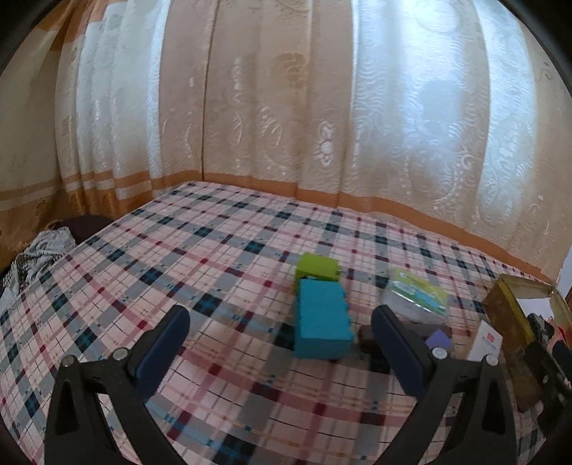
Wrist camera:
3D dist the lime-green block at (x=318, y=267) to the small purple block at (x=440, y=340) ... 13.3 cm
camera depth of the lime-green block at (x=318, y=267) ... 20.8 cm
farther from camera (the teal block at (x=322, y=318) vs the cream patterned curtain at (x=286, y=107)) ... the cream patterned curtain
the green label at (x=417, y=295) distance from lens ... 18.6 cm
